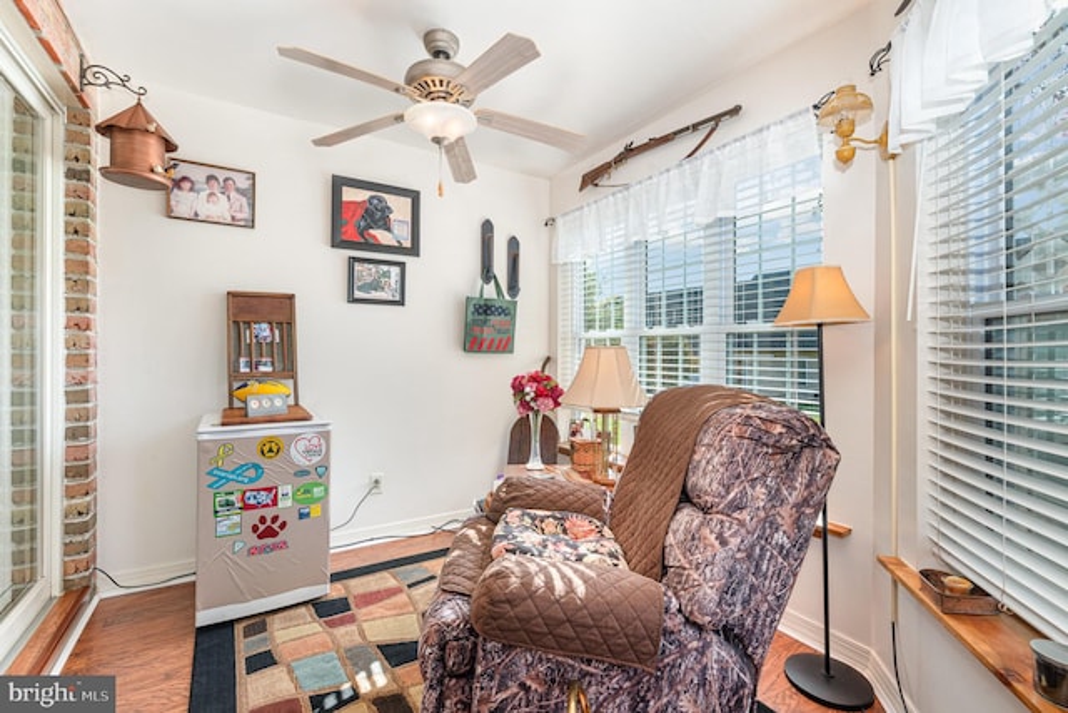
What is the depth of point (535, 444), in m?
2.469
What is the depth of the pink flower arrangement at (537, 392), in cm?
245.7
